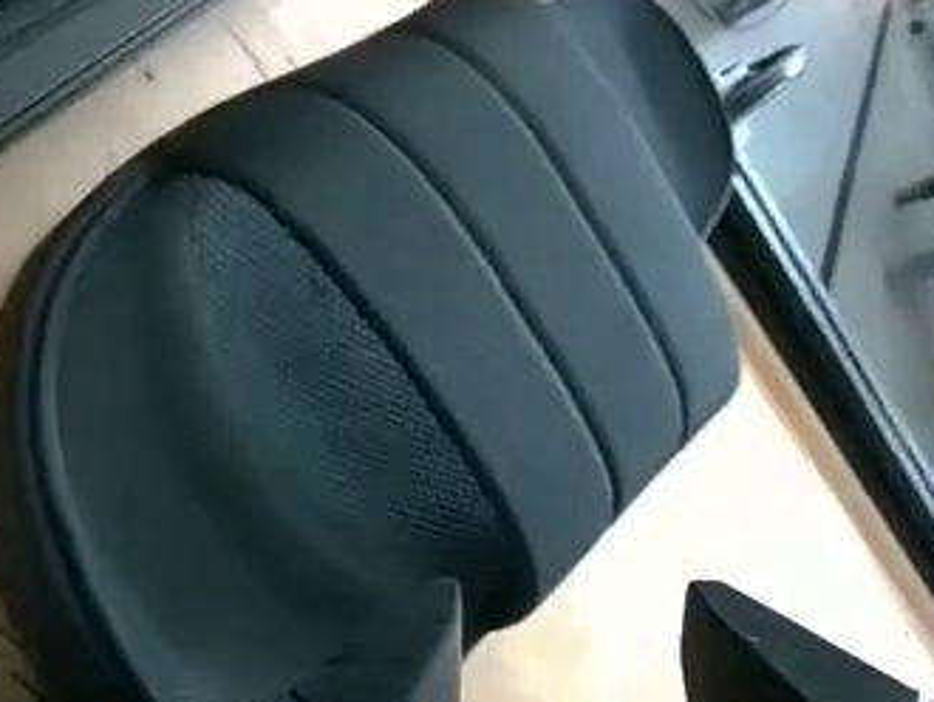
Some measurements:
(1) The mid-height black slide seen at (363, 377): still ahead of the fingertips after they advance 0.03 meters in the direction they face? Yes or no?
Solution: Yes
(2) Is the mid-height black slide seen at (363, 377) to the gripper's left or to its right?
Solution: left
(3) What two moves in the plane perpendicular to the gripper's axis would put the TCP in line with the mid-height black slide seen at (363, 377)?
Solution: 0.032 meters to the left, then 0.020 meters up
